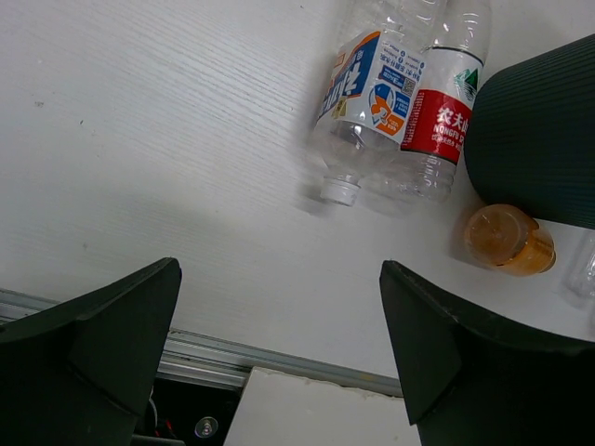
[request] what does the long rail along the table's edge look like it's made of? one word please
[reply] metal
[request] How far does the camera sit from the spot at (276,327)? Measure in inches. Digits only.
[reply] 13.4
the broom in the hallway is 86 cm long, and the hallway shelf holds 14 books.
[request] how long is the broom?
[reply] 86 cm
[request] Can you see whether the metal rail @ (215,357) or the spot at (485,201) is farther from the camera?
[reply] spot at (485,201)
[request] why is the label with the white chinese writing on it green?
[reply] it isn't green, that label is red.
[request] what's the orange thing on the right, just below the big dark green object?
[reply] a small orange bottle or jar
